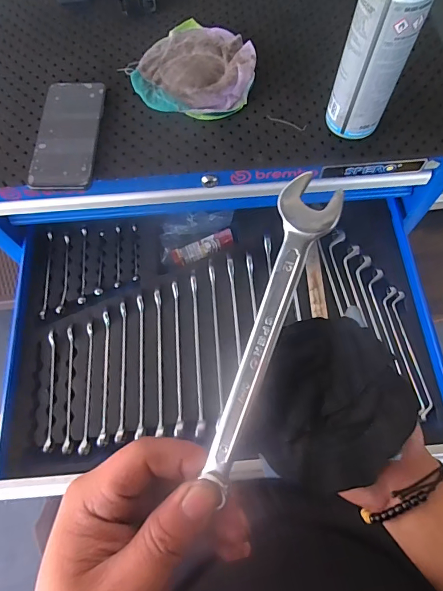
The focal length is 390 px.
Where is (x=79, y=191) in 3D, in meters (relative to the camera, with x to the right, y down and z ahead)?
(-0.176, -0.129, 0.482)

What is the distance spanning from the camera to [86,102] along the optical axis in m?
0.49

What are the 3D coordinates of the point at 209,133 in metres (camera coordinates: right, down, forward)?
(-0.015, -0.202, 0.485)

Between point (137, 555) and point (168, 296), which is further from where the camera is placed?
point (168, 296)

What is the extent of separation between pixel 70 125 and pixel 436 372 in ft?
1.88

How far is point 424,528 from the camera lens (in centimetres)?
28.4

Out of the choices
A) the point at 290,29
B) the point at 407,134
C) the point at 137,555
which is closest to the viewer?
the point at 137,555

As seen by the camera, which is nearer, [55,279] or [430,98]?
[430,98]

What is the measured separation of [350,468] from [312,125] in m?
0.40

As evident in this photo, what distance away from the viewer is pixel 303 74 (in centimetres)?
52.7

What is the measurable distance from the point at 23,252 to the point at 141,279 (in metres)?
0.18

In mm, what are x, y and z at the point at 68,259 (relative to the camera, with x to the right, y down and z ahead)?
(-238, -57, 605)

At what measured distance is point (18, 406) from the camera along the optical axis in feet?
1.71

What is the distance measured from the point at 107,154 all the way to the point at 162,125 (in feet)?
0.27

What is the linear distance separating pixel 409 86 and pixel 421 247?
1063 mm

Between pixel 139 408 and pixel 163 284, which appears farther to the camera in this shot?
pixel 163 284

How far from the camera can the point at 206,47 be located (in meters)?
0.52

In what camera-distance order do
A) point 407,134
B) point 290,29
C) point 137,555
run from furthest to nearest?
point 290,29
point 407,134
point 137,555

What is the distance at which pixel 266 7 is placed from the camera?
0.57 meters

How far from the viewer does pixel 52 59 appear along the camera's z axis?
0.54 metres

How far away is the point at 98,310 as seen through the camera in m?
0.57

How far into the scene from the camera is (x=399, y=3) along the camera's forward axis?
336mm

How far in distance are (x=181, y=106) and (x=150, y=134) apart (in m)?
0.05
